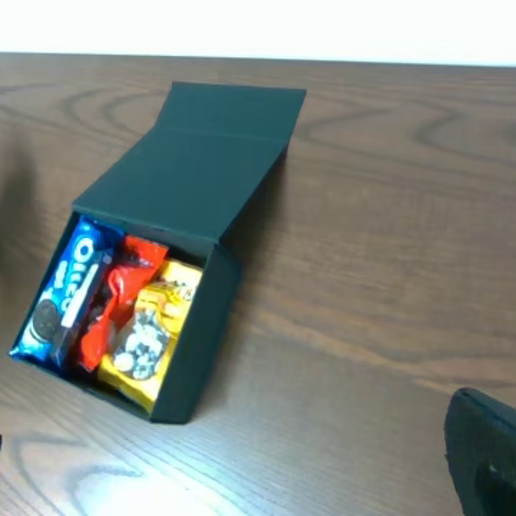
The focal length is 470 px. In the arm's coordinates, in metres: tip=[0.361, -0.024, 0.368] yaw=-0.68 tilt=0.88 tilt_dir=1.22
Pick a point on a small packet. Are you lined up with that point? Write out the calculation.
Small packet: at (60, 310)
Where the gripper would land if lowered straight down: (368, 443)
Offset right in the image: about -0.297 m
Offset up in the image: about 0.134 m
Image right, in the arm's axes = (cos(yaw), sin(yaw)) = (cos(-0.68), sin(-0.68)) = (0.778, -0.629)
Image up, in the arm's axes = (-sin(yaw), cos(yaw)) = (0.629, 0.778)
Move = offset right * image right + offset up * image up = -0.297 * (0.778, -0.629) + 0.134 * (0.629, 0.778) = (-0.147, 0.291) m
Goal = tip + move = (0.361, -0.024) + (-0.147, 0.291) = (0.214, 0.267) m
Length of the move = sqrt((-0.147)^2 + 0.291^2) = 0.326 m
Lined up (within 0.02 m)? 0.326 >= 0.02, so no
